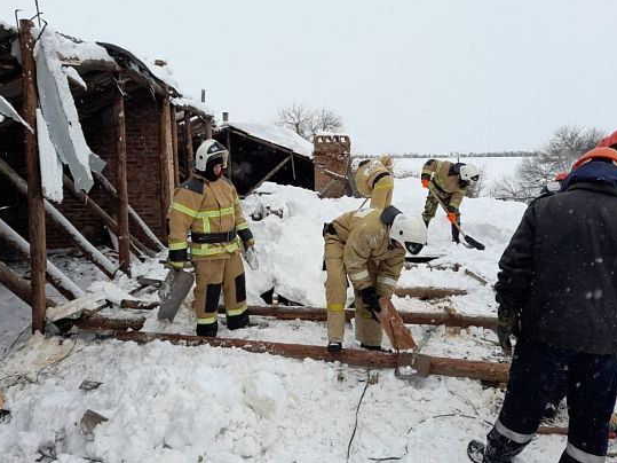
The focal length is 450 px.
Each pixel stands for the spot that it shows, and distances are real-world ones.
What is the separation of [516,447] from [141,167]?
292 inches

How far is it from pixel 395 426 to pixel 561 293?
57.2 inches

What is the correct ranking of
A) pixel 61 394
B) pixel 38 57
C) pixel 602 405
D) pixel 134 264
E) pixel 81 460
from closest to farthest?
pixel 602 405, pixel 81 460, pixel 61 394, pixel 38 57, pixel 134 264

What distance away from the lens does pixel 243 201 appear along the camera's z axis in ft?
38.7

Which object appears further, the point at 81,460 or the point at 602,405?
the point at 81,460

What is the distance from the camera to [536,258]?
7.74ft

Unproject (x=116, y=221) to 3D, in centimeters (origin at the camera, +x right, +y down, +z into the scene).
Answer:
(-307, -16, 722)

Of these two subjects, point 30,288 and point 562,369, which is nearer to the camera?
point 562,369

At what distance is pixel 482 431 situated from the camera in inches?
116

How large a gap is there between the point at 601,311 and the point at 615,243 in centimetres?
35

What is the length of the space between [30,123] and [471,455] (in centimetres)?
436

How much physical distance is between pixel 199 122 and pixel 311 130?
1263 inches

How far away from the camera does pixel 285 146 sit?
1474 centimetres

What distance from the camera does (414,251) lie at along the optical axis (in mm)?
3401

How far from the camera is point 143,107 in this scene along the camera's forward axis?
8.02 metres

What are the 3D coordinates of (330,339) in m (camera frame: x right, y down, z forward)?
(0.18, 0.91, 3.73)

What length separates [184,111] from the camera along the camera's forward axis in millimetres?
9827

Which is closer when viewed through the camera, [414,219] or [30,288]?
[414,219]

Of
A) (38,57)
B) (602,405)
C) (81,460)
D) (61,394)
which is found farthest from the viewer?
(38,57)

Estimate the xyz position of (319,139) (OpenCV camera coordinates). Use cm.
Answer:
(34, -268, 1298)

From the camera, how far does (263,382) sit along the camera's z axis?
306 centimetres

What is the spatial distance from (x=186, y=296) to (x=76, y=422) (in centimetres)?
171

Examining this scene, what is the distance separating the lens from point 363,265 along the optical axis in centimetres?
368
